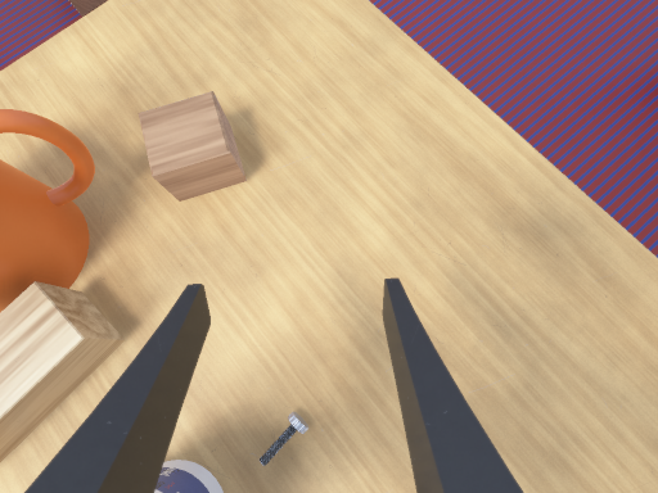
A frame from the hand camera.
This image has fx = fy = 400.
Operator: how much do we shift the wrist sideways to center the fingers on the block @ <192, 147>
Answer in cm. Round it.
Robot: 6 cm to the left
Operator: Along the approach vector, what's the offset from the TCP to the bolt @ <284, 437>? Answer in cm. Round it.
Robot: 3 cm
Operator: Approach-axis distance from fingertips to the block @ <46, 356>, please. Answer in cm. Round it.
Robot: 5 cm
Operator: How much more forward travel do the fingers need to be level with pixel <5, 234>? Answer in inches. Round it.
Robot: 3 in
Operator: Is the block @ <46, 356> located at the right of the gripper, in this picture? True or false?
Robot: False
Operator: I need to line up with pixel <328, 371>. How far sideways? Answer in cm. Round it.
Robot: 1 cm to the right
